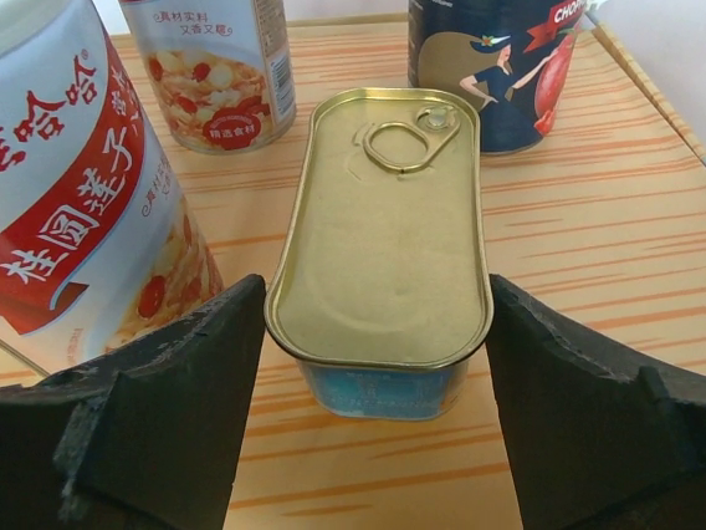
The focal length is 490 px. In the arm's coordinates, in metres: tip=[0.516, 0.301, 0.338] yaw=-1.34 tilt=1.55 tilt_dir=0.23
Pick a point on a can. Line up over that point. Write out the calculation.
Can: at (379, 302)
Where the gripper would land: (373, 286)
Error right in the image: about 0.002 m
Error up in the image: about -0.018 m
Image right, in the arm's axes = (cos(yaw), sin(yaw)) = (cos(-1.34), sin(-1.34)) = (0.229, -0.973)
Image up, in the arm's axes = (-sin(yaw), cos(yaw)) = (0.973, 0.229)
Move = error right * image right + error up * image up = 0.002 * (0.229, -0.973) + (-0.018) * (0.973, 0.229) = (-0.017, -0.006) m
Goal = tip + move = (0.516, 0.301) + (-0.017, -0.006) = (0.499, 0.295) m
Length of the move = sqrt((-0.017)^2 + (-0.006)^2) = 0.018 m
Lined up already (within 0.02 m)? 0.018 < 0.02, so yes
